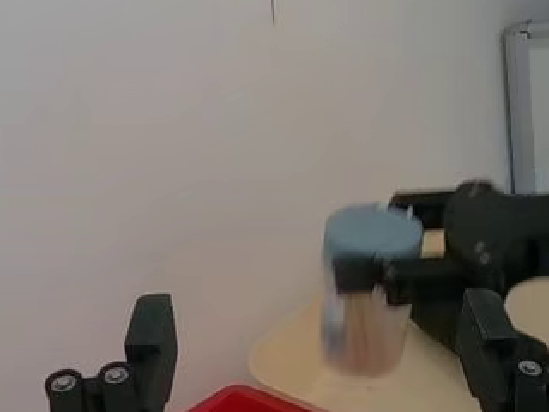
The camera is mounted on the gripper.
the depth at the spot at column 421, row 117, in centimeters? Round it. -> 81 centimeters
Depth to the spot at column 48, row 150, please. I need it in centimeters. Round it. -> 46 centimeters
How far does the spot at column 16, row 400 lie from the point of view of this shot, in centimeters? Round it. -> 46 centimeters
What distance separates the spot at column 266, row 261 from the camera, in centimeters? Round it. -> 64 centimeters
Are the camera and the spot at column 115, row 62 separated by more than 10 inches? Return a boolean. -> true
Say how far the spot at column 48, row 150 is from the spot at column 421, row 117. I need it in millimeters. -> 484 millimeters
